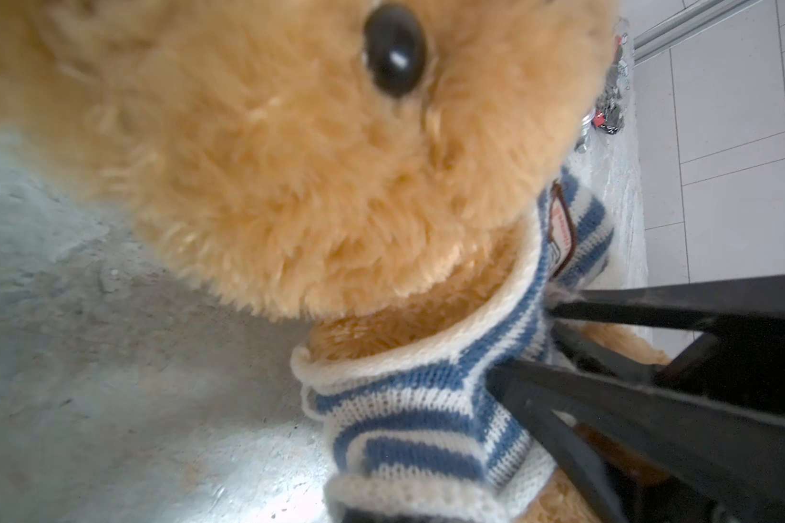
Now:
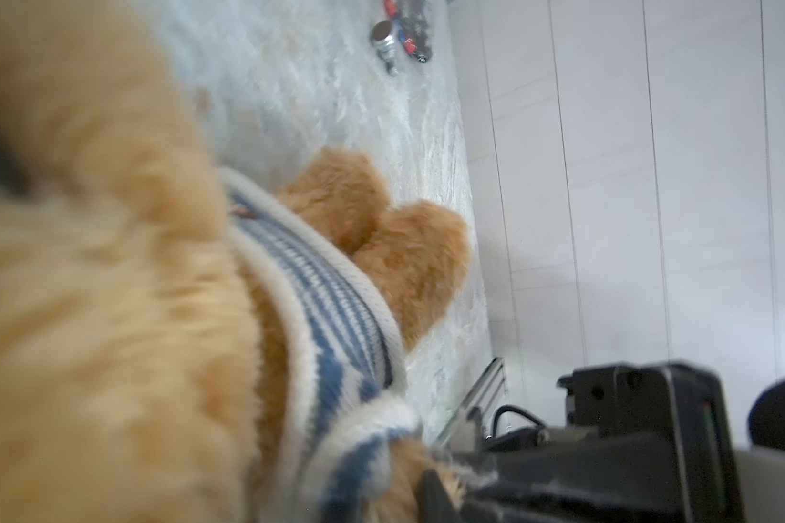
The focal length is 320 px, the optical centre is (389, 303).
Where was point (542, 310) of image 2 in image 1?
hidden
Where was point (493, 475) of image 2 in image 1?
moved
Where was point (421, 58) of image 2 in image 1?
[610, 130]
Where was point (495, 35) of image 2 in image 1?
[695, 94]
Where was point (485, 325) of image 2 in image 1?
hidden
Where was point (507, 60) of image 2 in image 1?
[711, 119]
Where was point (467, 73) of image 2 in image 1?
[650, 135]
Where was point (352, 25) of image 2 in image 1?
hidden
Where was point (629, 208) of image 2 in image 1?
out of view
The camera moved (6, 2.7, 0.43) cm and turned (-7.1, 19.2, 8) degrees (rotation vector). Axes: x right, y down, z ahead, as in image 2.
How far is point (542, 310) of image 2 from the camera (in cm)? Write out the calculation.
In image 1: hidden, so can't triangulate
Depth: about 68.5 cm
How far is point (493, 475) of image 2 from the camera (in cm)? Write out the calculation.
In image 1: it moved, so can't triangulate
Depth: about 9.7 cm
